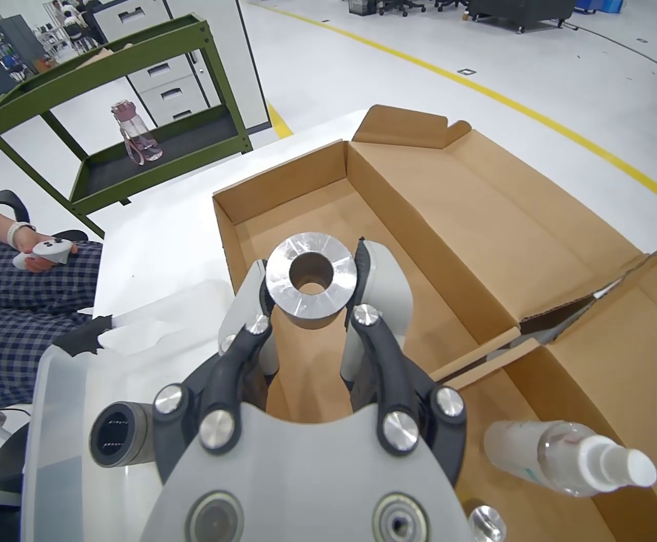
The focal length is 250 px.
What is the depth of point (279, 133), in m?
1.69
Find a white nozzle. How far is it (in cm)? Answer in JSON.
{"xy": [544, 457], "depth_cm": 12.1}
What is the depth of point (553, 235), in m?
0.30
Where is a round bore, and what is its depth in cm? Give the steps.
Pixel: (340, 272)
Endpoints: (279, 245), (344, 308)
Size in pixels = √((344 − 279)² + (308 − 245)²) = 91 px
True size ≈ 4.0 cm
Distance from the camera = focal length × true size / size in pixels = 250 × 4.0 / 91 = 11.0 cm
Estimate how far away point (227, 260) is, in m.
0.28
